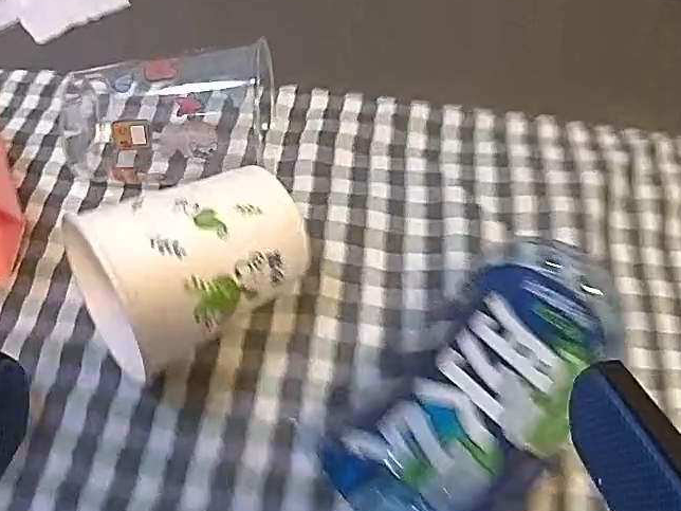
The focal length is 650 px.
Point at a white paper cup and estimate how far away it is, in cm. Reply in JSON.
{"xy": [164, 265], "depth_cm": 22.1}
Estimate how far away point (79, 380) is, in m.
0.251
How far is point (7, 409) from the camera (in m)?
0.097
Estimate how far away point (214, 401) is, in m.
0.248
